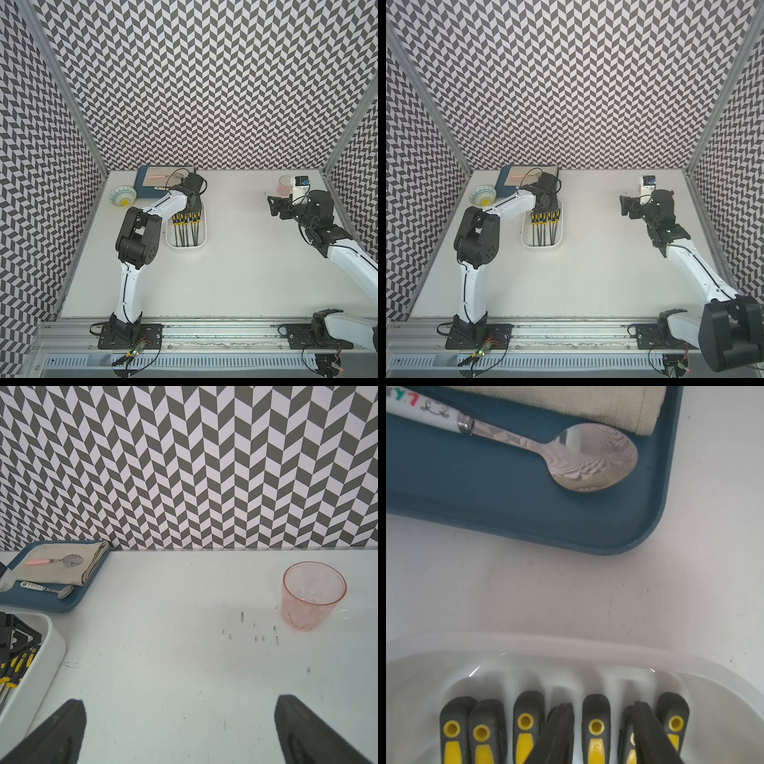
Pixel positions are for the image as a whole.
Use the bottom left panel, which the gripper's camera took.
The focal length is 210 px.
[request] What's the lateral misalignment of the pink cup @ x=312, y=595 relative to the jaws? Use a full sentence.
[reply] Measured sideways from the fingers, the position of the pink cup @ x=312, y=595 is 8.8 inches right.
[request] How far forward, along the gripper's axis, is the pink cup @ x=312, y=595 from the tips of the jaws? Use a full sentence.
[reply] Projected onto the approach axis, the distance from the fingertips to the pink cup @ x=312, y=595 comes to 8.7 inches.
